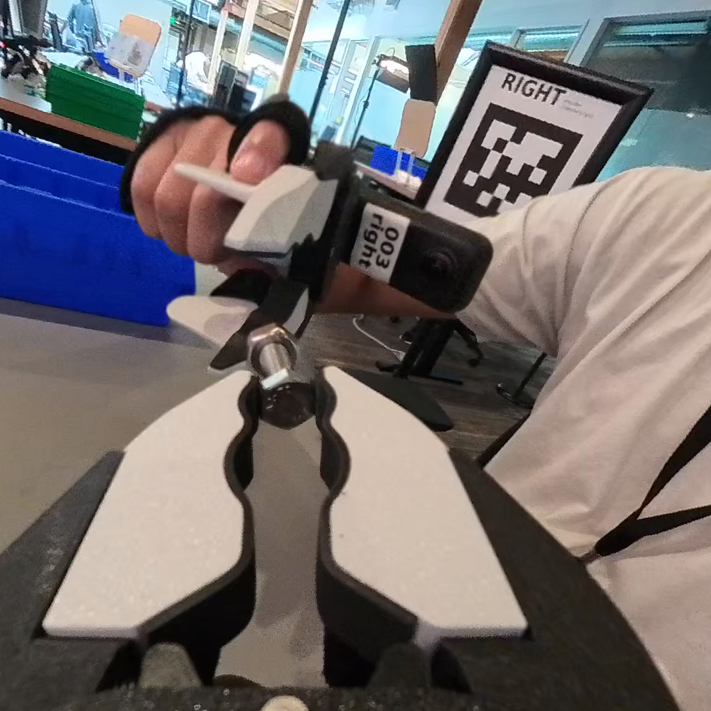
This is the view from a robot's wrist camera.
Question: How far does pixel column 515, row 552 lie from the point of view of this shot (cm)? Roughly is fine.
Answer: I'd say 7 cm.

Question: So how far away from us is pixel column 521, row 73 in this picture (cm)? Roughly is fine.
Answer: I'd say 77 cm.

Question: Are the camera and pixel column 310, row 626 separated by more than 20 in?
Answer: no

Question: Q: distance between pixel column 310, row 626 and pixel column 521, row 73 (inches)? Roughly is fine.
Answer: About 32 in, straight-line.

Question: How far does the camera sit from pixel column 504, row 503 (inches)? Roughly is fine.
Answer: Maybe 3 in.

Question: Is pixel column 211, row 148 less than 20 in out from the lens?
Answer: yes

